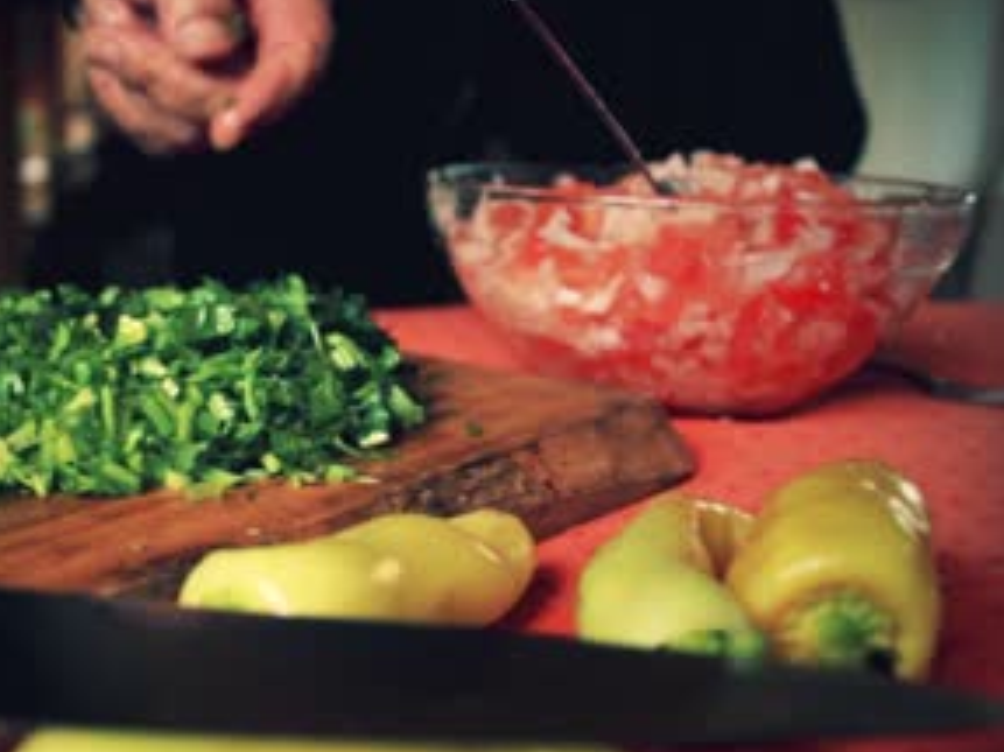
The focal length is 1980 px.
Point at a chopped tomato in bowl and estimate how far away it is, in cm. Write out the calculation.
Pixel: (694, 274)
Opposite edges: (449, 253), (939, 274)
Apparent size = sqrt((939 - 449)^2 + (274 - 253)^2) = 490 px
Physical size: about 20.7 cm
Distance = focal length * physical size / apparent size = 1980 * 20.7 / 490 = 83.6 cm
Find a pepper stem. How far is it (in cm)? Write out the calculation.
Pixel: (841, 634)
Opposite edges: (785, 631), (893, 638)
Apparent size = sqrt((893 - 785)^2 + (638 - 631)^2) = 108 px
Physical size: about 2.9 cm
Distance = focal length * physical size / apparent size = 1980 * 2.9 / 108 = 53.2 cm
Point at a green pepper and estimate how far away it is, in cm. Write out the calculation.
Pixel: (376, 571)
Opposite edges: (183, 585), (533, 561)
Apparent size = sqrt((533 - 183)^2 + (585 - 561)^2) = 351 px
Physical size: about 10.0 cm
Distance = focal length * physical size / apparent size = 1980 * 10.0 / 351 = 56.4 cm
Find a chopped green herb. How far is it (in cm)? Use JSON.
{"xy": [120, 389], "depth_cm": 70.4}
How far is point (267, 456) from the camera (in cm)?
70.3
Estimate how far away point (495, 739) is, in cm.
44.8
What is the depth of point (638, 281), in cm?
83.4
